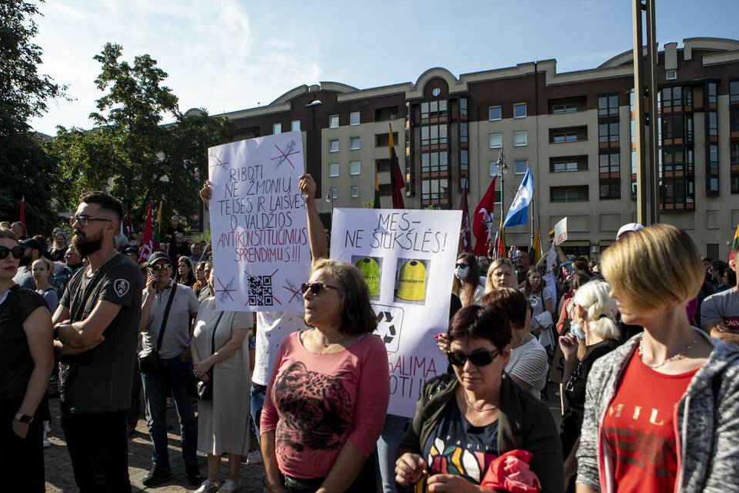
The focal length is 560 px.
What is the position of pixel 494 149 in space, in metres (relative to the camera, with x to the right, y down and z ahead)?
(11.80, -9.24, 53.54)

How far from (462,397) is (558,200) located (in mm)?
52873

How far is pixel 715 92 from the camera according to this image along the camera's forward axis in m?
48.1

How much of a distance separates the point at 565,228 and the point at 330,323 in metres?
11.1

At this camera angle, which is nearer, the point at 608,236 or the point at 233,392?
the point at 233,392

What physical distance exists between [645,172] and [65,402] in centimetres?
510

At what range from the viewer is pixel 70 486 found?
197 inches

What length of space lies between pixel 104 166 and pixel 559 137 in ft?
129

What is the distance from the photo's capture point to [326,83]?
193 ft

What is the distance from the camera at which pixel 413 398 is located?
337 cm

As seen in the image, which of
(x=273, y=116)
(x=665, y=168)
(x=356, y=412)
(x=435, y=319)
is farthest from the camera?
(x=273, y=116)

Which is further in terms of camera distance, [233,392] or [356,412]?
[233,392]

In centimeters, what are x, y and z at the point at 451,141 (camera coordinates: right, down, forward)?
(771, -995, 5334)

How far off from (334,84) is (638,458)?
5973cm

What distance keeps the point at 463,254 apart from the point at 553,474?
11.8ft

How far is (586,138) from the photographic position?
51.6m

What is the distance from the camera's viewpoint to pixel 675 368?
5.86 ft

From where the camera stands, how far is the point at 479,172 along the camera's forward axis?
53479 millimetres

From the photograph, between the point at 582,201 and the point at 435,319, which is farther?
the point at 582,201

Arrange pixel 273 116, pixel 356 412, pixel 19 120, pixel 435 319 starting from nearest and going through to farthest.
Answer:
pixel 356 412, pixel 435 319, pixel 19 120, pixel 273 116

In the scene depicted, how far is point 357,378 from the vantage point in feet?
8.95

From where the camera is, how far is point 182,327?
5.55 meters

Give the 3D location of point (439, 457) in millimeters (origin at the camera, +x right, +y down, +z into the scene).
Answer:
(283, 852, 2260)
